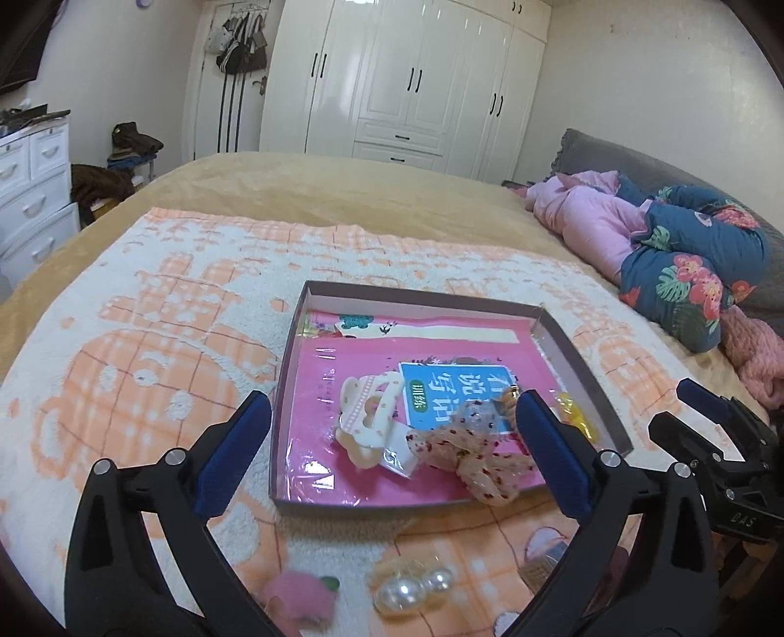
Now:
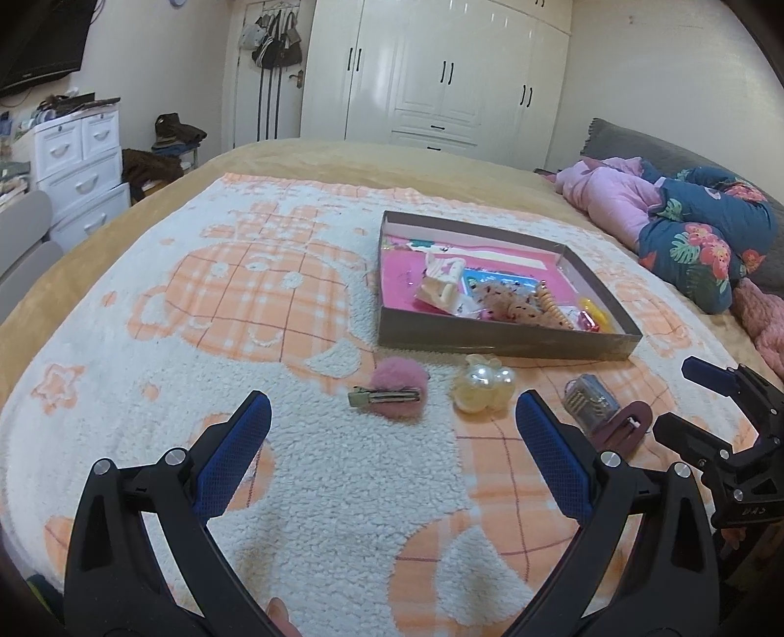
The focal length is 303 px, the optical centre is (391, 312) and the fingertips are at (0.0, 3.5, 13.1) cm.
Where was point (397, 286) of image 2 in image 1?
[311, 412]
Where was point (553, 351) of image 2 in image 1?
[516, 500]
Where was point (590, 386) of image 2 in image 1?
[552, 555]
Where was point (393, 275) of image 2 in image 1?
[309, 388]
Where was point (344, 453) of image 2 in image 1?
out of view
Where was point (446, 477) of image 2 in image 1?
out of view
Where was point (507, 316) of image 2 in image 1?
[456, 471]
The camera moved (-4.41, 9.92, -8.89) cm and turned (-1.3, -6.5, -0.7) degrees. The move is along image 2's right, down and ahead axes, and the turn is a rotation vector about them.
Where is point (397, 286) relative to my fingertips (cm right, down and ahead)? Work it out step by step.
In image 1: (311, 412)
Lens distortion: small
With the camera's turn undone = (311, 412) rotated by (1.3, 6.5, 0.7) degrees = (346, 401)
Shift in y = 401 − 286 = 115 px
Pixels from centre = 401 − 312 = 89 px
Depth = (focal length × move down − pixels from centre × move ahead) / shift = (303 × 9.92 − 89 × (-8.89)) / 115 = (3005.76 − (-791.21)) / 115 = 3796.97 / 115 = 33.0 cm
Right of the camera = (x − centre x) × depth / focal length = (397 − 391) × 33.0 / 303 = 0.7 cm
Down from the camera = (y − centre y) × depth / focal length = (286 − 312) × 33.0 / 303 = -2.8 cm
Offset = (right, down, depth) − fingertips = (0.7, -2.8, 33.0) − (0.0, 3.5, 13.1) = (0.7, -6.3, 19.9) cm
Is that point where the fingertips would close? no
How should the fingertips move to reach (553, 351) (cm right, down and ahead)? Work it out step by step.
In image 1: (516, 500)
Lens distortion: too large to triangulate
Depth by eye ≈ 25.8 cm
Right of the camera ≈ 15.5 cm
Down from the camera ≈ 3.7 cm
Offset = (right, down, depth) − fingertips = (15.5, 3.7, 25.8) − (0.0, 3.5, 13.1) = (15.5, 0.2, 12.7) cm
Is that point where the fingertips would close? no
